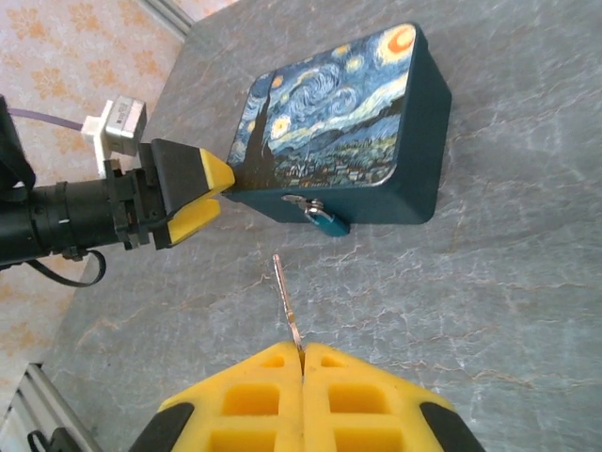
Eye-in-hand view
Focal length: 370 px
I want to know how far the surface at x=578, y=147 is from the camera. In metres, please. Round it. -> 0.23 m
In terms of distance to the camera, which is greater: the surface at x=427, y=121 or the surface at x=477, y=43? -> the surface at x=477, y=43
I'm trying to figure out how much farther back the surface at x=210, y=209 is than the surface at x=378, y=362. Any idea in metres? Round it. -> 0.12 m
